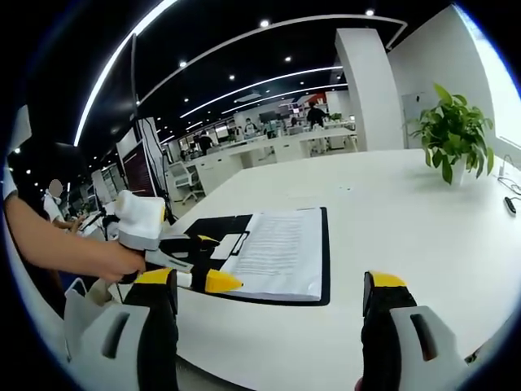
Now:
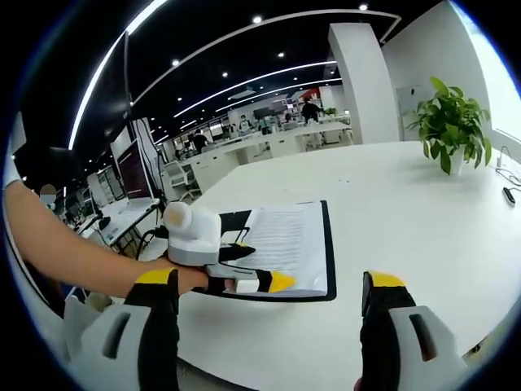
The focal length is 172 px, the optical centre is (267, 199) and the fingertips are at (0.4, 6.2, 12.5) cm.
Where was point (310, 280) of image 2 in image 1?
[304, 285]
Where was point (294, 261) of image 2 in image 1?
[290, 266]
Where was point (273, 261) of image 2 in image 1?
[270, 265]
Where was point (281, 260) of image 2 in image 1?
[277, 264]
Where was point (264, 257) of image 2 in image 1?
[261, 260]
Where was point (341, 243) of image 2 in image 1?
[338, 249]
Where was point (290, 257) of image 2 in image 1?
[286, 261]
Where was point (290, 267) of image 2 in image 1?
[286, 272]
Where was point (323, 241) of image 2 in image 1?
[320, 247]
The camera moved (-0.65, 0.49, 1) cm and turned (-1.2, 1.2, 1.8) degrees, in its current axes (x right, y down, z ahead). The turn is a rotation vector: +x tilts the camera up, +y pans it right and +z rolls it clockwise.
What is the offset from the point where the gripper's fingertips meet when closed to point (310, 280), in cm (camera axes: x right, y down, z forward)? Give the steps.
Same point in image 1: (304, 285)
Lens distortion: too large to triangulate
Depth ~ 25.5 cm
Right of the camera ~ 7.0 cm
Down from the camera ~ 13.3 cm
Offset = (right, down, depth) - fingertips = (7.0, 13.3, 25.5) - (0.4, 6.2, 12.5) = (6.6, 7.1, 13.0) cm
Between the fingers? no
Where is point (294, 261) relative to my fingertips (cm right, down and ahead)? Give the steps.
Same point in image 1: (290, 266)
Lens distortion: small
Without the rotation = (290, 266) rotated by (1.2, -1.2, -1.8) degrees = (288, 261)
Shift in x = 288 - 294 = -6 px, too small to triangulate
Depth ~ 30.3 cm
Right of the camera ~ 5.0 cm
Down from the camera ~ 11.6 cm
Offset = (right, down, depth) - fingertips = (5.0, 11.6, 30.3) - (0.4, 6.2, 12.5) = (4.6, 5.4, 17.8) cm
Between the fingers? no
